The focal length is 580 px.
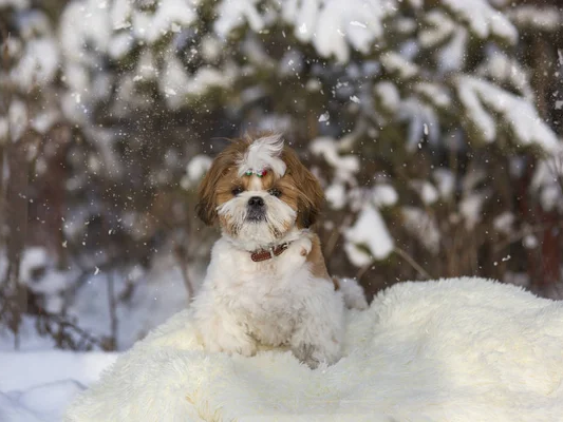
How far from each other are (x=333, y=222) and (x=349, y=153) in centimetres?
44

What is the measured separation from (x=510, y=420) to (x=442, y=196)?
2031mm

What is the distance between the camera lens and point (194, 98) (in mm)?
3598

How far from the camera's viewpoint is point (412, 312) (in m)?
2.72

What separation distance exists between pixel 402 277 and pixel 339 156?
88 centimetres

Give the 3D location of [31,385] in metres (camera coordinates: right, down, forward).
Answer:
(-1.40, 0.98, 3.25)

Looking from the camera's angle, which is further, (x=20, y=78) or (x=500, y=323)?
(x=20, y=78)

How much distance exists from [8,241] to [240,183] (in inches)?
75.4

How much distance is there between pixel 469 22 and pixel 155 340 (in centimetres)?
269

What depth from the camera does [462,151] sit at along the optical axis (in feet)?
12.1

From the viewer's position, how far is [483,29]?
3655 mm

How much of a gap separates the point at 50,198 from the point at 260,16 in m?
1.72

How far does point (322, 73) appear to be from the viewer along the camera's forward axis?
3.62m

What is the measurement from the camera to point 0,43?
3.51m

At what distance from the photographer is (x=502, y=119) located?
367 centimetres

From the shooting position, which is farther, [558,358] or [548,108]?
[548,108]

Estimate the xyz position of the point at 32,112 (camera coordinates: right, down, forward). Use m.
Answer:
(-1.53, -0.61, 3.55)

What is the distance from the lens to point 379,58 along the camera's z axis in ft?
11.9

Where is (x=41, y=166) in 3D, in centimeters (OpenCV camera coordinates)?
(-148, -28, 358)

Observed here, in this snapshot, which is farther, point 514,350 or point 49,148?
point 49,148

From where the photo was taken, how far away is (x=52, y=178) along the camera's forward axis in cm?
359
